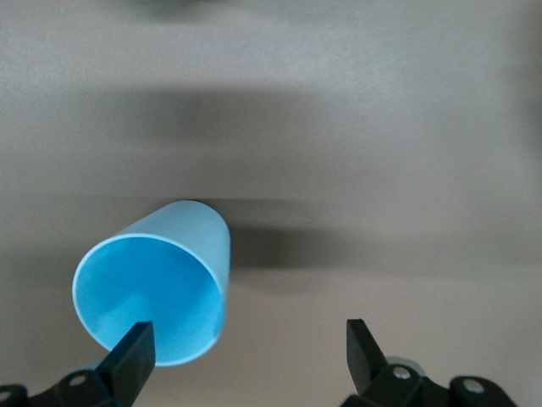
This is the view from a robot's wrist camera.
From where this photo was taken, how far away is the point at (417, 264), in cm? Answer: About 24.5 centimetres.
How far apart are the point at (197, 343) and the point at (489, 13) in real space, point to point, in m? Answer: Somewhere around 0.253 metres.
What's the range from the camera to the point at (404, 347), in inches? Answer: It's 10.6 inches away.
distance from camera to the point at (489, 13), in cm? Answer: That's 19.2 centimetres.
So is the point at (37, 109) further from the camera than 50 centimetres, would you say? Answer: No.
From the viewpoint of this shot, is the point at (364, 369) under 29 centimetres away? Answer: Yes.
